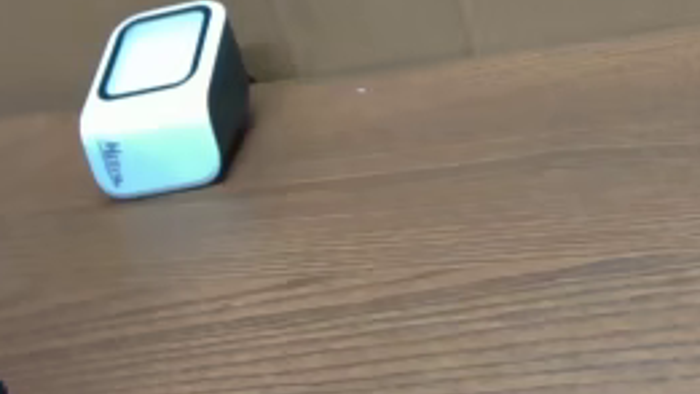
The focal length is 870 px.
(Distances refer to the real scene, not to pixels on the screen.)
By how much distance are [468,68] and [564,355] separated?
313mm

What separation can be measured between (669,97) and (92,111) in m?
0.368

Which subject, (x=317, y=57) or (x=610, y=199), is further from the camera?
(x=317, y=57)

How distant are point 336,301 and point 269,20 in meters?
0.324

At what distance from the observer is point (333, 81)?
68.1 centimetres

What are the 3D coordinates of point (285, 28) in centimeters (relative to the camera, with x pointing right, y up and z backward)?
(-5.0, 13.5, -69.2)

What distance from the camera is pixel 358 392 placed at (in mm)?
380

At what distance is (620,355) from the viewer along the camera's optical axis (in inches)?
13.77

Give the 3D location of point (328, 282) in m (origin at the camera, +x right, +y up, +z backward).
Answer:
(-0.009, -0.042, -0.453)

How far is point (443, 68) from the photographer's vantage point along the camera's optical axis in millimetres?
642

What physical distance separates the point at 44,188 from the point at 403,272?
331mm

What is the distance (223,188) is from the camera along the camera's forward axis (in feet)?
1.901

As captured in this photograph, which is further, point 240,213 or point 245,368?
point 240,213

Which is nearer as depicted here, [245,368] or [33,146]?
[245,368]

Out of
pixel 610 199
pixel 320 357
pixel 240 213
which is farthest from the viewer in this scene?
pixel 240 213

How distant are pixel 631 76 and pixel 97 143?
34.9 cm

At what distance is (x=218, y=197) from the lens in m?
0.571

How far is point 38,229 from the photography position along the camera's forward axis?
60.4 cm

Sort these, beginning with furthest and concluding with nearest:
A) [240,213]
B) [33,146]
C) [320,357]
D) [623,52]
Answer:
[33,146]
[623,52]
[240,213]
[320,357]

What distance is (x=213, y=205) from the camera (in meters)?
0.562

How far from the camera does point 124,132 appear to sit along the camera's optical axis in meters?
0.573

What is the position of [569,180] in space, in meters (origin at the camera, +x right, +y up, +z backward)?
(0.120, 0.009, -0.466)

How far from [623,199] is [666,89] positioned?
11.9 centimetres
